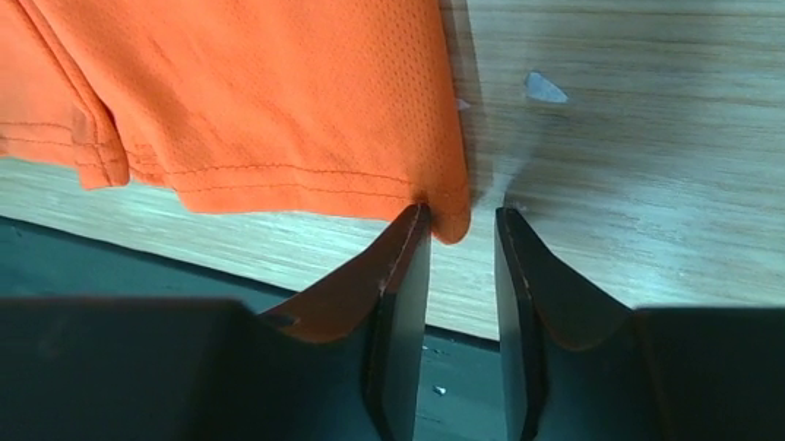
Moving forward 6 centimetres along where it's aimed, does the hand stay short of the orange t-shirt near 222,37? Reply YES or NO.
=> NO
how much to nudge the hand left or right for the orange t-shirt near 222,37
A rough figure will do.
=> Left by 0.06 metres
